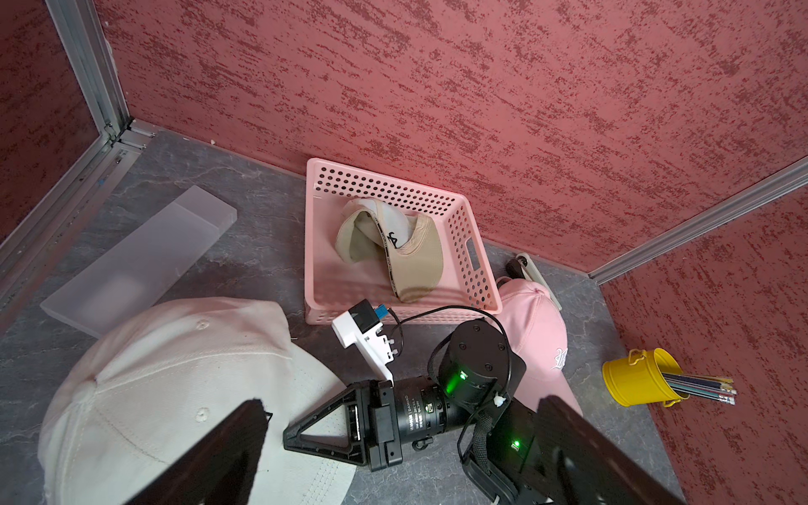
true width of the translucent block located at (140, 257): 7.7 cm.
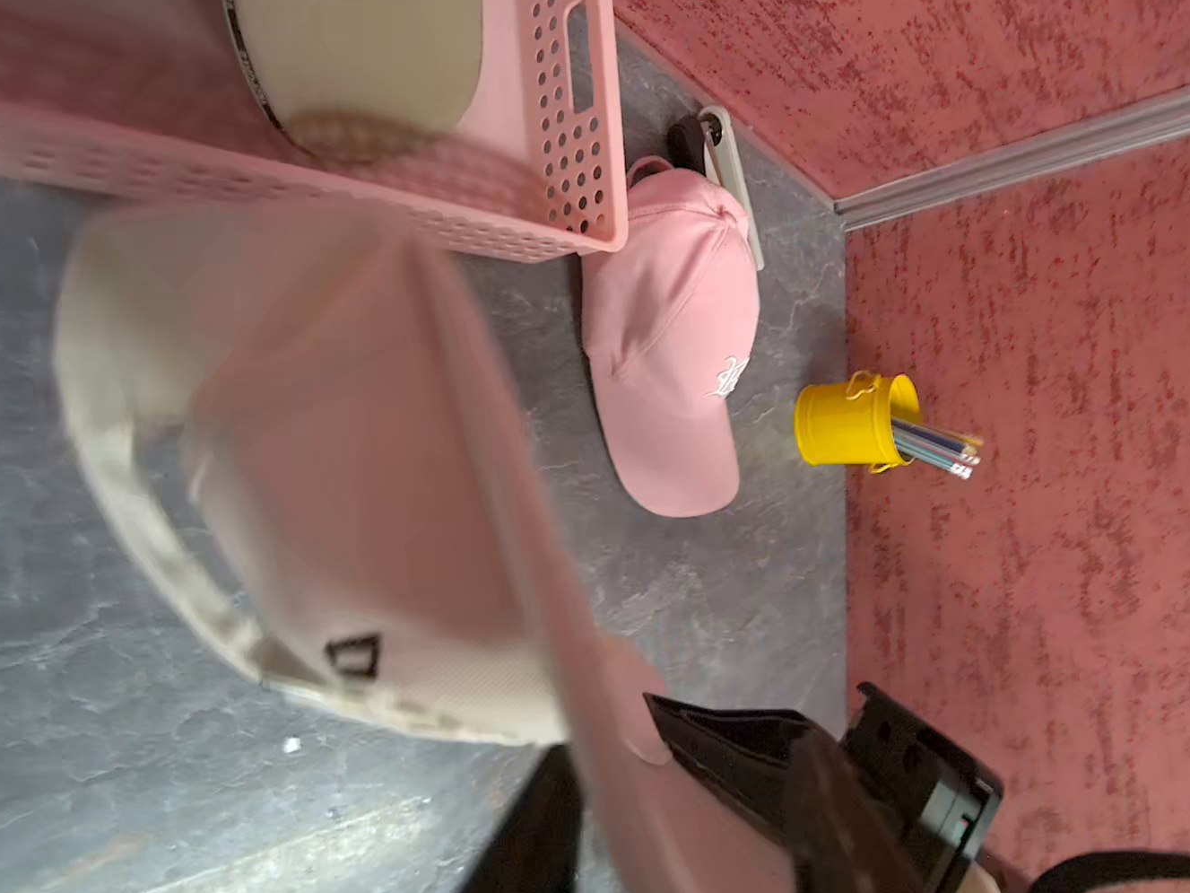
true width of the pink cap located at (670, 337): 12.9 cm.
